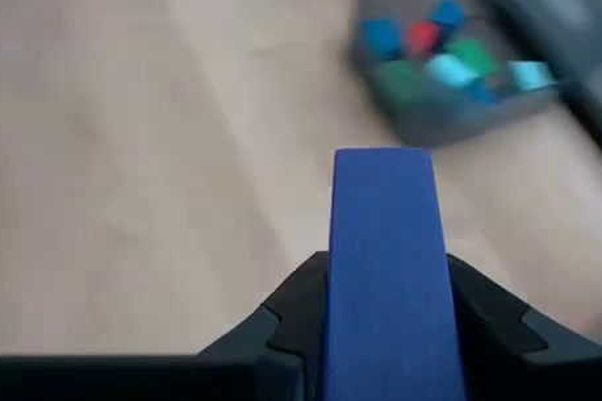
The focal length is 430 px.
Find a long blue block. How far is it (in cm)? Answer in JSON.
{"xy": [392, 381], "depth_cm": 6.8}
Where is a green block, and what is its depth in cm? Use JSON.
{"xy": [467, 49], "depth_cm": 36.2}
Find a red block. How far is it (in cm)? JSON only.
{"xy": [423, 33], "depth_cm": 35.1}
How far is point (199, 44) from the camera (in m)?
0.33
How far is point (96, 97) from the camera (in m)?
0.29
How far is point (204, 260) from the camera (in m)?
0.26
